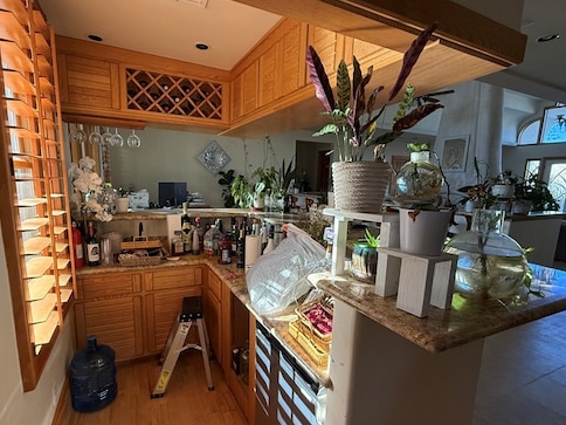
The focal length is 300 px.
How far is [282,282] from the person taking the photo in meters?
1.53

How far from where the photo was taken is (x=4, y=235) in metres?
1.07

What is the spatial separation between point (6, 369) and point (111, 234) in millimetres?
1425

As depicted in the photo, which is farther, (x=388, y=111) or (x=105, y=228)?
(x=388, y=111)

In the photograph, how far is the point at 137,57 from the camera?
7.31 feet

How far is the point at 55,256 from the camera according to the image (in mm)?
1412

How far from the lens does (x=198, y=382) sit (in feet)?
7.06

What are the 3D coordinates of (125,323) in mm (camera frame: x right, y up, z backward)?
(-1198, -849, -2196)

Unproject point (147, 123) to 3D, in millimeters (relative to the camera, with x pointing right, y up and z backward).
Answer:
(-1108, 713, -2483)

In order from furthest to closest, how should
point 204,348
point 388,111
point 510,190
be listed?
1. point 388,111
2. point 510,190
3. point 204,348

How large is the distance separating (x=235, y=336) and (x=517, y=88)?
349 cm

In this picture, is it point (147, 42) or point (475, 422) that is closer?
point (475, 422)

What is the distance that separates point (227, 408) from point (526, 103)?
34.7 feet

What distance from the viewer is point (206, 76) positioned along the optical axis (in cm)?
249

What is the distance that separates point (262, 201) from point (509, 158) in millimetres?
9884

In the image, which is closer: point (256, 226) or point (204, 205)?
point (256, 226)

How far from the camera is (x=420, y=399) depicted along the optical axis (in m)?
1.09

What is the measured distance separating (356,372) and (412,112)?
2.59 feet

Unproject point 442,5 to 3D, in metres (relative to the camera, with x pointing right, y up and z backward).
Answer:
(0.44, 0.58, -0.91)

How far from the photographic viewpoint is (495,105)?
4877mm

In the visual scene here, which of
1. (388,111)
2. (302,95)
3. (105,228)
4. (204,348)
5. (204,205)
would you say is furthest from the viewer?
(204,205)

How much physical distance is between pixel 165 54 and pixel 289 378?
2.29m

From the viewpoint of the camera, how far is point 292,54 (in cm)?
170
